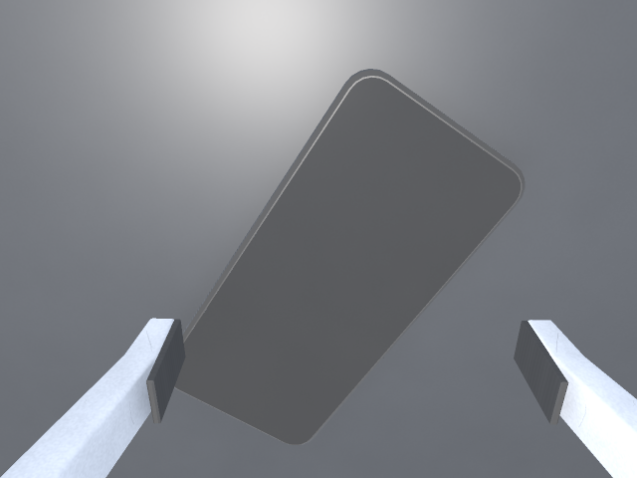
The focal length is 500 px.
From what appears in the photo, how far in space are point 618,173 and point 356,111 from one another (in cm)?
9.5

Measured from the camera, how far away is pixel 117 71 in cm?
16.4

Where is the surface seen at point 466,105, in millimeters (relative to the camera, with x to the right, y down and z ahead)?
(49, -44, 166)

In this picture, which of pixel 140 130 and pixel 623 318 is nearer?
pixel 140 130

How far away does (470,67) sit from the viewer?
0.16 m

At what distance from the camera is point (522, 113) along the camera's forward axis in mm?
166

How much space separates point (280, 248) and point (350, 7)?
0.269 feet

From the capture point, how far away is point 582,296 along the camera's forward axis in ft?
0.63

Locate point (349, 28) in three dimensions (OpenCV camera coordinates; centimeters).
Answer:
(1.0, -6.6, 15.7)

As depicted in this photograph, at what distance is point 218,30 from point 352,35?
42 mm

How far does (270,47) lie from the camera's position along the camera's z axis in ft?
0.52

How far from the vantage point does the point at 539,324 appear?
15.6 cm

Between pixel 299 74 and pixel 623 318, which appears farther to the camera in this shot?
pixel 623 318

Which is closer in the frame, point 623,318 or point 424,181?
point 424,181

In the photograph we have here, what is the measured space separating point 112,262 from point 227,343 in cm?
5.4

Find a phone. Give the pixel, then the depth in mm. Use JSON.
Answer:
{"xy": [344, 258], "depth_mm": 180}

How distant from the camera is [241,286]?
18.5 centimetres

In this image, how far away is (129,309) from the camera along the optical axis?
0.656 feet
